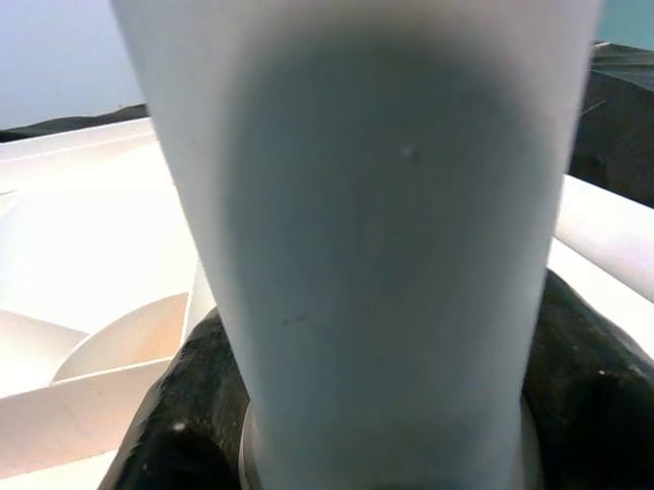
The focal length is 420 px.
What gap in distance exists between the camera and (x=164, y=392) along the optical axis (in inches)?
2.47

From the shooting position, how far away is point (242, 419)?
6.5cm

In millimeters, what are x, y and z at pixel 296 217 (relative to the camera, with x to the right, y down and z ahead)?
(-4, -3, 51)

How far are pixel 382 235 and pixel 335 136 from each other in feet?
0.044

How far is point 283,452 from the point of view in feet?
0.200

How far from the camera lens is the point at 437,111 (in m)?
0.047

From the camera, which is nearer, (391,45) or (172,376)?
(391,45)

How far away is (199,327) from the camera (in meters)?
0.074

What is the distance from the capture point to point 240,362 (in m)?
0.061

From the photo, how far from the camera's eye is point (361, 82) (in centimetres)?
4.5

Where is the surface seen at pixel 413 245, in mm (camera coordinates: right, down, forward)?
(11, 1, 52)

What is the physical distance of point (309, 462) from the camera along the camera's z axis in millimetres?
60

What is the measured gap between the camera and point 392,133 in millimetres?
47

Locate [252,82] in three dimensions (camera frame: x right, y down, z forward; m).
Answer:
(-0.008, -0.018, 0.047)

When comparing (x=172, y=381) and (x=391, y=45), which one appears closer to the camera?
(x=391, y=45)

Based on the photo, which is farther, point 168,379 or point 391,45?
point 168,379

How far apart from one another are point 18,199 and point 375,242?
0.332 m

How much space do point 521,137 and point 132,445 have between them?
6.7 centimetres

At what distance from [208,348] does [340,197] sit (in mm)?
36
